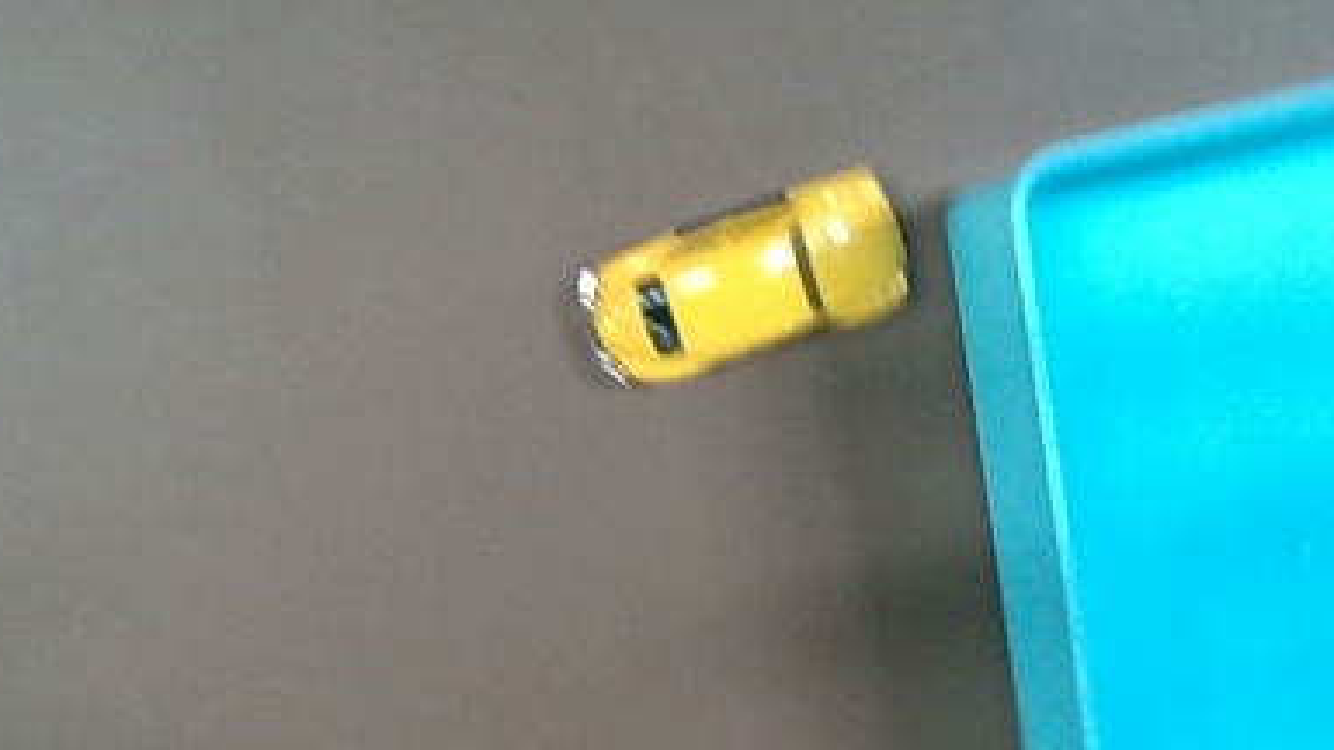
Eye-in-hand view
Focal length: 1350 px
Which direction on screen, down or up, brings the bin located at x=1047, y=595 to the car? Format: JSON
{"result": "up"}

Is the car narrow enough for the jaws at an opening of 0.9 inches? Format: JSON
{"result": false}

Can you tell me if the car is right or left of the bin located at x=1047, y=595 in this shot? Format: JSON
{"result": "left"}

